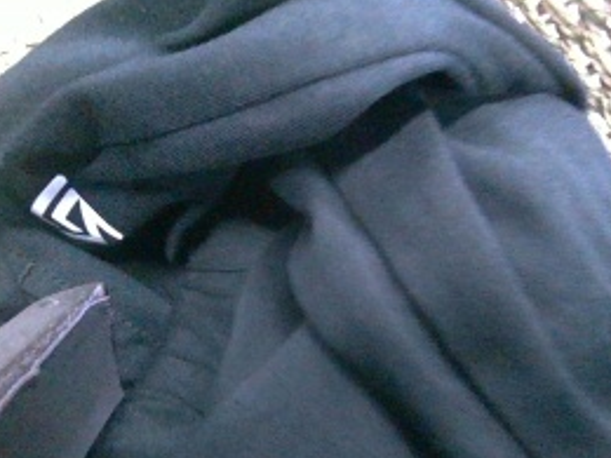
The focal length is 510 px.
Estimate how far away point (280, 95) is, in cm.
7.4
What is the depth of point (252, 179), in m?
0.085
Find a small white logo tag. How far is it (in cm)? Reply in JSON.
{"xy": [57, 200], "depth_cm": 9.3}
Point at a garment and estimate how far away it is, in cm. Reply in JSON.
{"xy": [318, 158], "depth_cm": 7.7}
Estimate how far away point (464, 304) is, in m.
0.062
